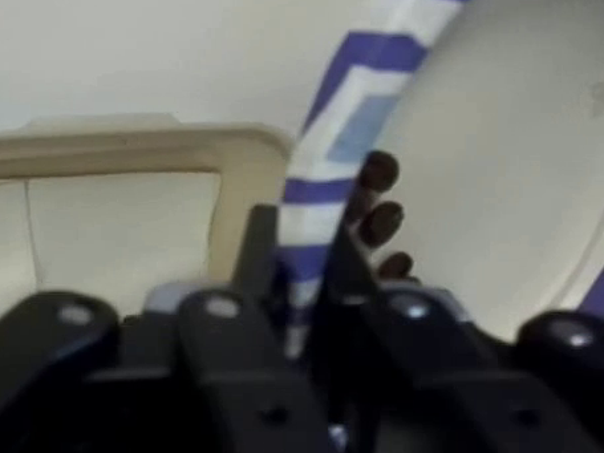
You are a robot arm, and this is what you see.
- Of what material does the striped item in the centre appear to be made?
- Possibly paper or thin plastic
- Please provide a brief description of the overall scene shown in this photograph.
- The blurred photograph shows dark gripper parts along the bottom edge, with a purple and white striped item extending upwards from between them. A beige-rimmed, rectangular object with a pale interior lies on the left, and a rounded off-white dish is on the right. Several small, dark brown, rounded objects are partly visible behind the striped item.
- Please report the distance between the lens and the spot at (279, 231).
- About 14.9 centimetres from the camera.
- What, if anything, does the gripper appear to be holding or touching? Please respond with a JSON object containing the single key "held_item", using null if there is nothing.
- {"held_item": "purple and white striped item"}
